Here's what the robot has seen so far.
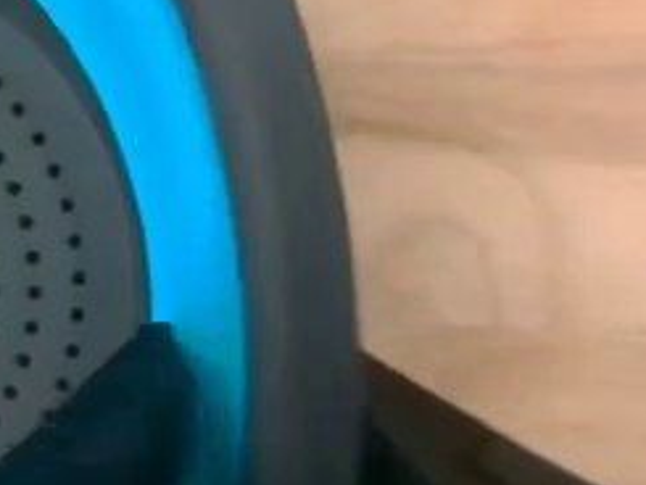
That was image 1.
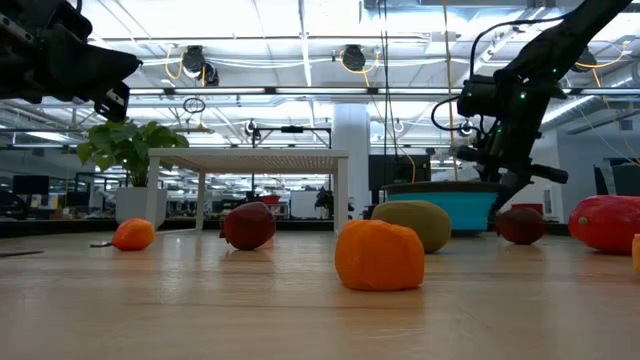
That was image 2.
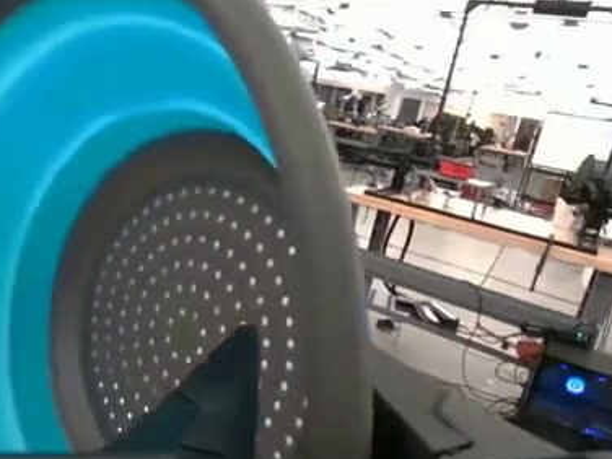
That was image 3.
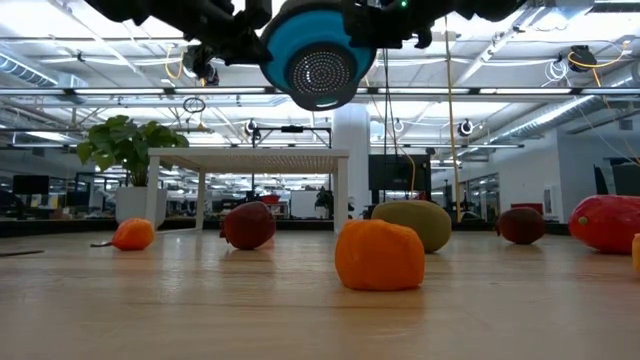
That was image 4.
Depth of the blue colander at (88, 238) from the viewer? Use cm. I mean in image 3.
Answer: 17.8cm
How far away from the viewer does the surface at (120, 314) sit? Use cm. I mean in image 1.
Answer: 13.9cm
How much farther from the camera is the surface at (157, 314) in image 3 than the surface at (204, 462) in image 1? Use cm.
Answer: 7.3cm
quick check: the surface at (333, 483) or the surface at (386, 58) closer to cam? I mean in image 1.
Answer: the surface at (333, 483)
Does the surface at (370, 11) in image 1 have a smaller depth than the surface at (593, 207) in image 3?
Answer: yes
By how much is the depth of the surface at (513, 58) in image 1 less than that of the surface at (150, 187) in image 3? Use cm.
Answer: 2.7cm
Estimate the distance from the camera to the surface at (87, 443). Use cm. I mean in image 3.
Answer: 16.0cm
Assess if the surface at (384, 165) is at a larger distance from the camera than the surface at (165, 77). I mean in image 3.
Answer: yes
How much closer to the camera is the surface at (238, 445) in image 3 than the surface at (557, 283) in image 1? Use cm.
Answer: 7.8cm
